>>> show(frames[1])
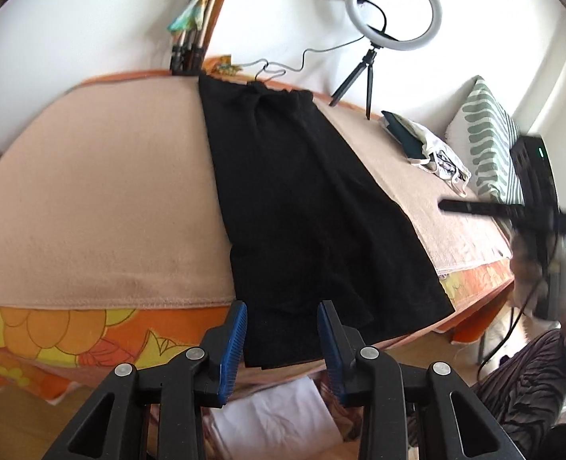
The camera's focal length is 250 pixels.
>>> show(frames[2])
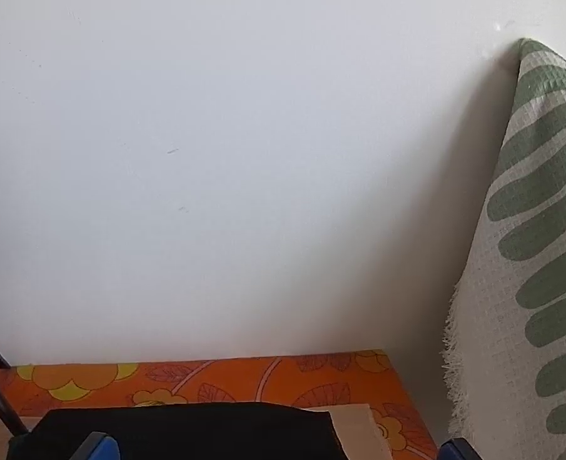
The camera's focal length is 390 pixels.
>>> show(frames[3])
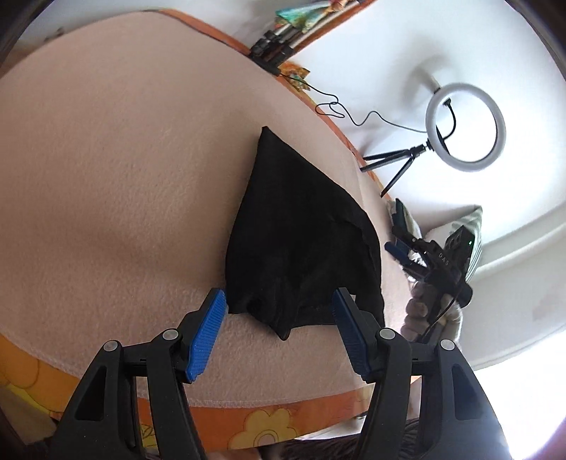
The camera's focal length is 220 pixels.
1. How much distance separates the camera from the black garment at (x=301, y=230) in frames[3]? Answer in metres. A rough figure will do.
about 0.22 m
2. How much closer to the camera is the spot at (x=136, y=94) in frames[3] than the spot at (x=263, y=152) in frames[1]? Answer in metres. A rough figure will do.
0.16 m
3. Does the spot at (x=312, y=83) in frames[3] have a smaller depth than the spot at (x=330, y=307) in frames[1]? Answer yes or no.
no
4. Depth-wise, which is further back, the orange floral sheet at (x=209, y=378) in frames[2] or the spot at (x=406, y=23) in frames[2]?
the orange floral sheet at (x=209, y=378) in frames[2]
